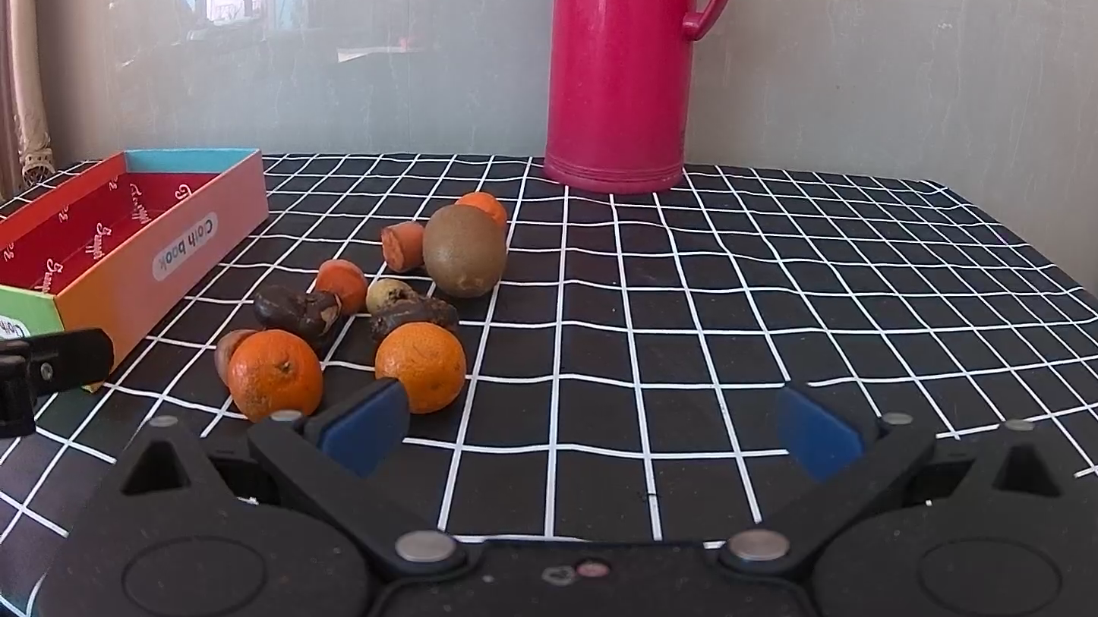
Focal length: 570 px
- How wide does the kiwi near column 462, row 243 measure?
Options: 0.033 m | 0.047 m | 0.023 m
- 0.047 m
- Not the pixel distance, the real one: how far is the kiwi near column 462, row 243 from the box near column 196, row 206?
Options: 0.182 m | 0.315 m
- 0.182 m
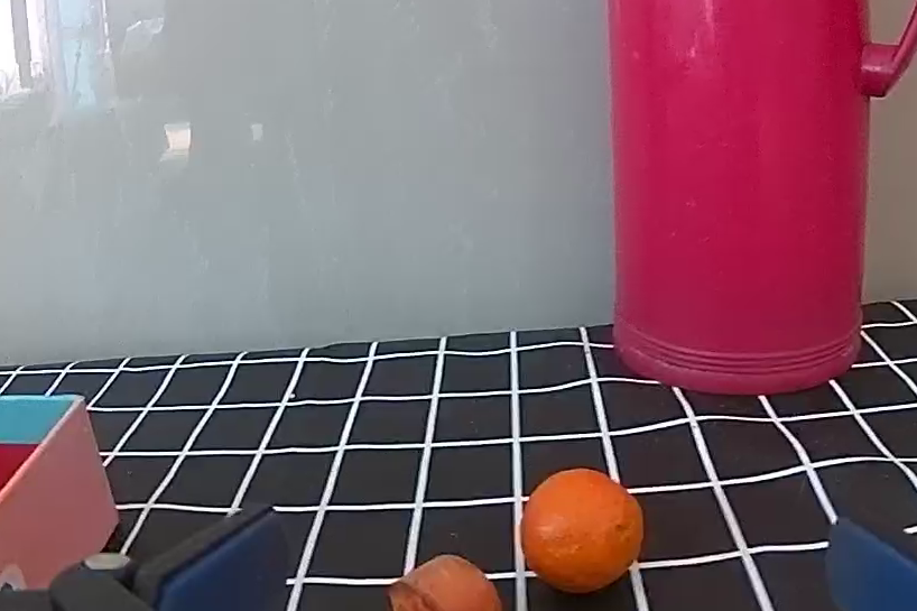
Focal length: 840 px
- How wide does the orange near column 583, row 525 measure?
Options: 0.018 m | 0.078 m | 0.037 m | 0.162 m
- 0.037 m
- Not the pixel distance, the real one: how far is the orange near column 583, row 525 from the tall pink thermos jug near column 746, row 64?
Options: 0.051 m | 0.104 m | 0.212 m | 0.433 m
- 0.212 m
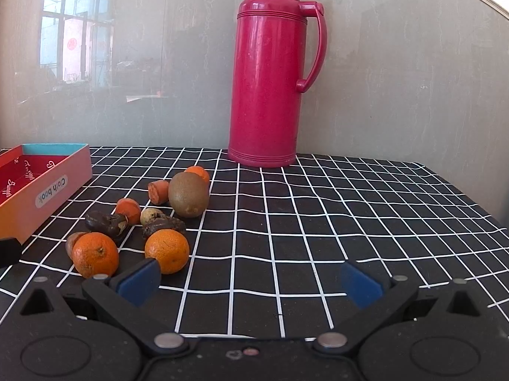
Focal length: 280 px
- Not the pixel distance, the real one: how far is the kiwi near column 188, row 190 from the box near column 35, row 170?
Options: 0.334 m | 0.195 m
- 0.334 m
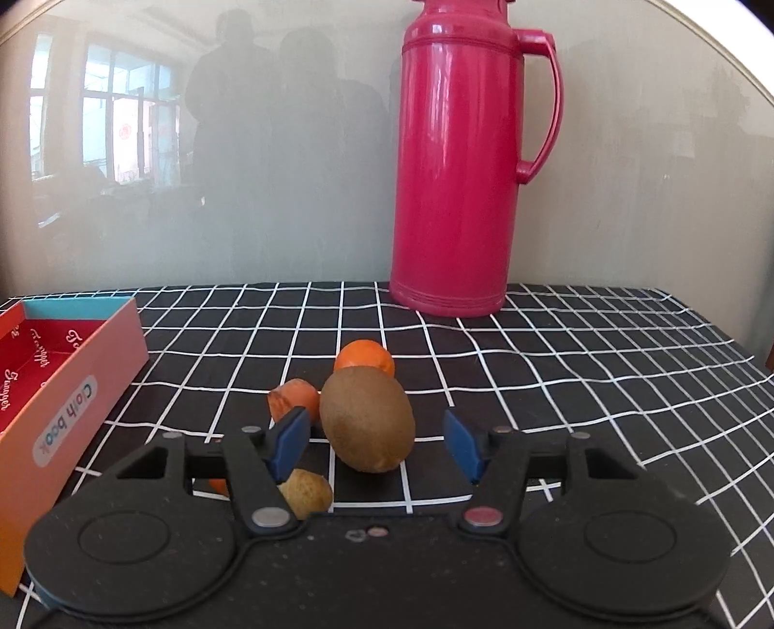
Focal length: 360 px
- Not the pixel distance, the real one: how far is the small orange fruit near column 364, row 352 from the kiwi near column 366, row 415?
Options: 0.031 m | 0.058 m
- 0.058 m
